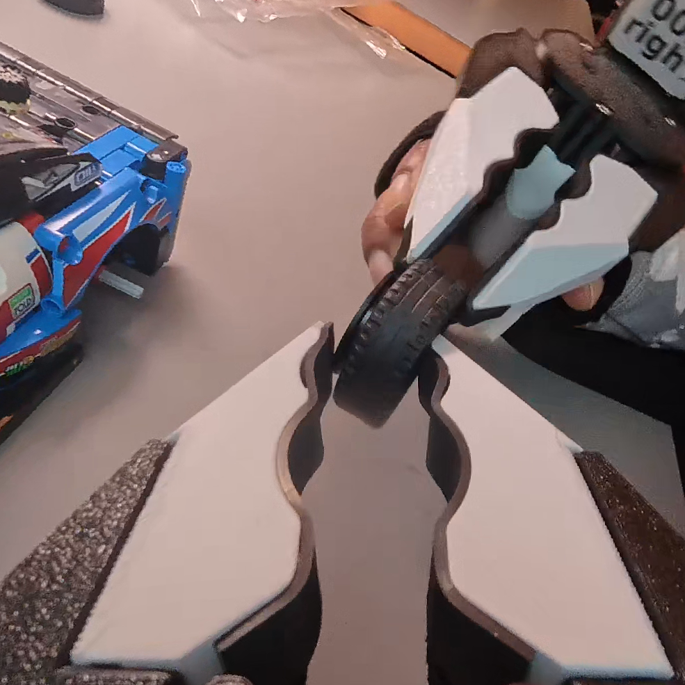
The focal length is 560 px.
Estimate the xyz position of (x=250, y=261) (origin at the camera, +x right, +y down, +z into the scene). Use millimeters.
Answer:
(-44, -38, 287)

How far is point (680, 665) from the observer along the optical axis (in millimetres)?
58

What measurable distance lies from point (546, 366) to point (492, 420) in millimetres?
237

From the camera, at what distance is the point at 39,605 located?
6.9 cm

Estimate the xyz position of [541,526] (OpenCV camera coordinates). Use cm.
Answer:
(2.9, 2.7, 7.6)

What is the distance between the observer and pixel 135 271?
0.255m

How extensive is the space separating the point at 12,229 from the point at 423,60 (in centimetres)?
57.2

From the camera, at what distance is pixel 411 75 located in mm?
592

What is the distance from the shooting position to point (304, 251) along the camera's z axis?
12.23 inches

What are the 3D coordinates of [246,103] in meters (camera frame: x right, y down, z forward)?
(-0.062, -0.159, 0.404)

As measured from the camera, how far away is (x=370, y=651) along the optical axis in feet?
0.557

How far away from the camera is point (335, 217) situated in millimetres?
349

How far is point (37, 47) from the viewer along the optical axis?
13.86 inches

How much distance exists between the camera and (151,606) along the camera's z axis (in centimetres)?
6.8
